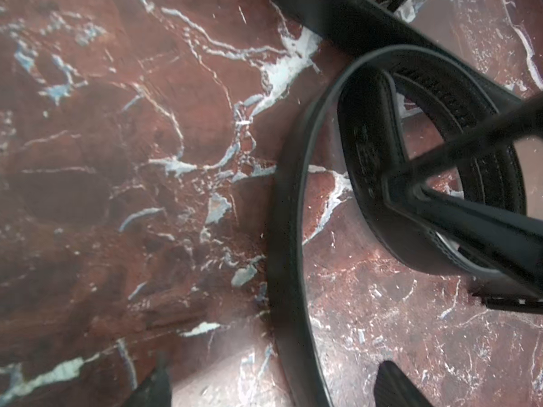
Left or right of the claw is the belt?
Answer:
Right.
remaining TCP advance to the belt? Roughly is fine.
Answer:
5 inches.
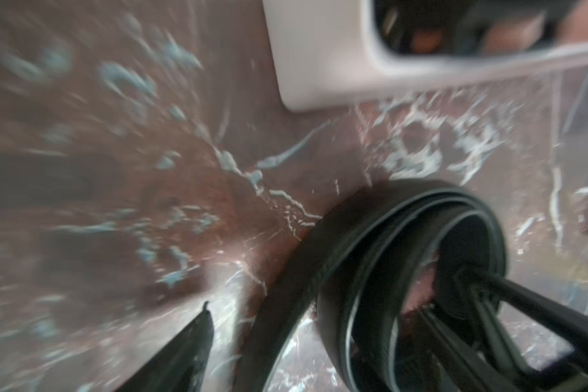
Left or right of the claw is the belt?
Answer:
Right.
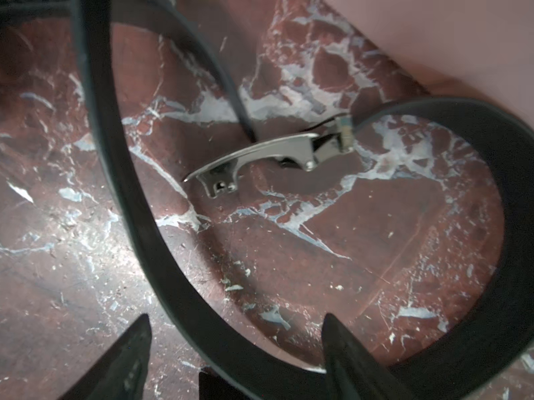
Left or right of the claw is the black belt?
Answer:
Right.
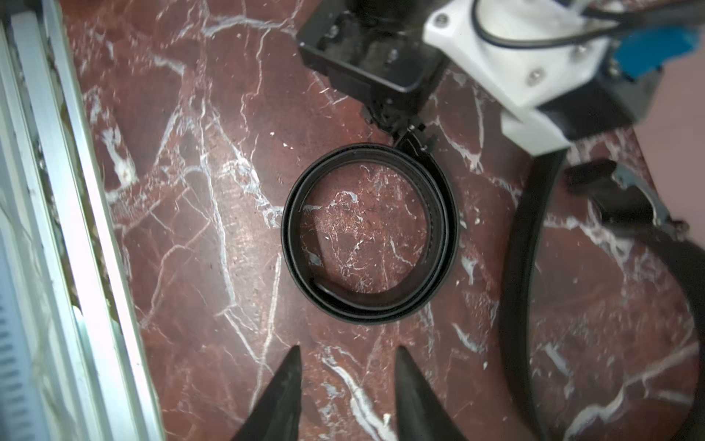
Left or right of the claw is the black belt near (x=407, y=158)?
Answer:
Right.
